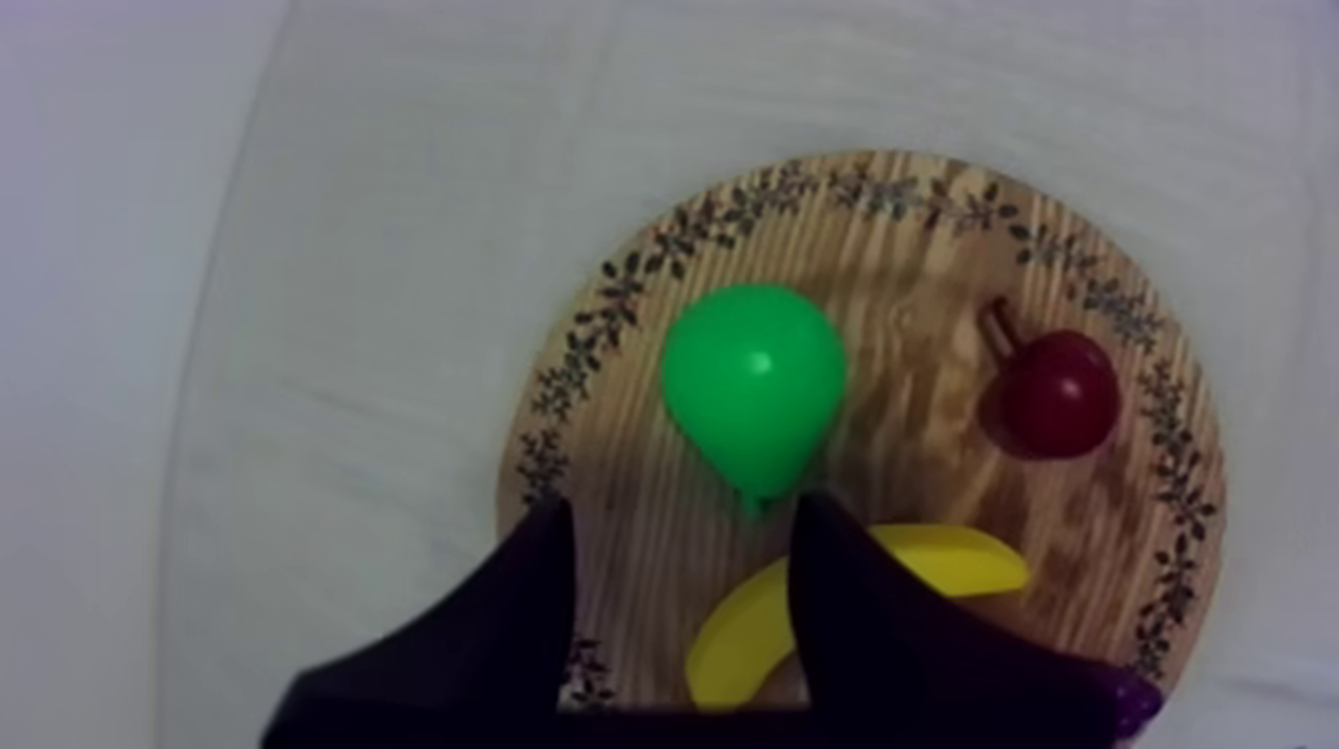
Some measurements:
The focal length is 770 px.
Looking at the pear at (754,383), how wide is it, in metres? Number only.
0.068

What depth does the camera see the pear at (754,383) at, in metres? Number only.
0.273

